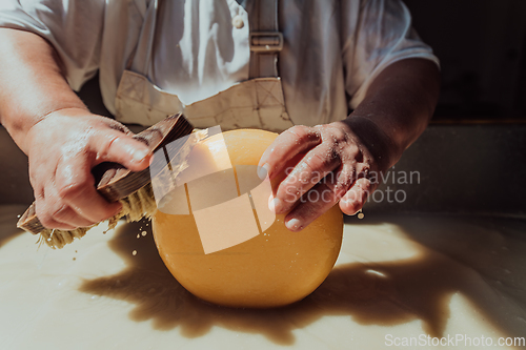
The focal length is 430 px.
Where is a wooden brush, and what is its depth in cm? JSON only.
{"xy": [116, 185], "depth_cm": 34.9}
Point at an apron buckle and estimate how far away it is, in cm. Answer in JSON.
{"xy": [266, 41], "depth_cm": 57.5}
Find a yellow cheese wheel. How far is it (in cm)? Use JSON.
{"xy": [254, 258], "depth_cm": 40.5}
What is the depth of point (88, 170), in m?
0.351
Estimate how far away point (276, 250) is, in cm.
40.5
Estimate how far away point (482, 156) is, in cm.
72.1
